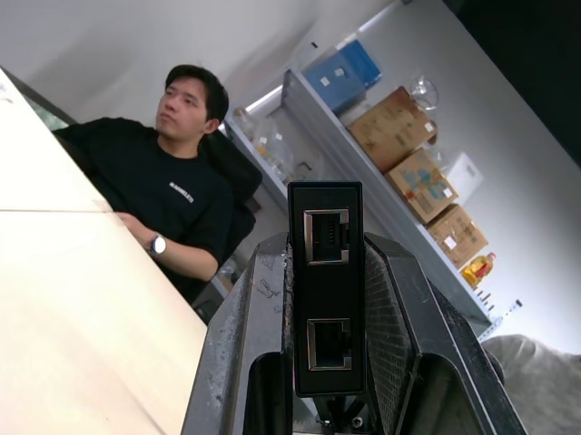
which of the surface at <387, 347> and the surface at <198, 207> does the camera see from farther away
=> The surface at <198, 207> is deeper.
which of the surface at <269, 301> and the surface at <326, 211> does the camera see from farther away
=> The surface at <326, 211> is deeper.
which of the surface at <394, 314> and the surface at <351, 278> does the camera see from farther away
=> The surface at <351, 278> is deeper.
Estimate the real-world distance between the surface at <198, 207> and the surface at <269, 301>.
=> Roughly 95.9 cm.
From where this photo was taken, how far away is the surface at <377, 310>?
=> Approximately 8.1 cm.
